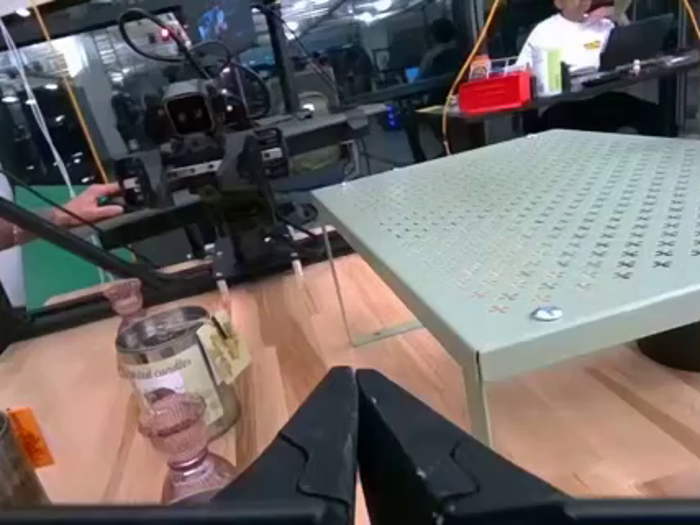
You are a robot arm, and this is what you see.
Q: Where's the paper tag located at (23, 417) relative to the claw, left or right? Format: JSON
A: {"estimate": "left"}
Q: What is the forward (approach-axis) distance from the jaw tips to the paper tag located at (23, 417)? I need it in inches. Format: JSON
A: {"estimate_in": 8.4}
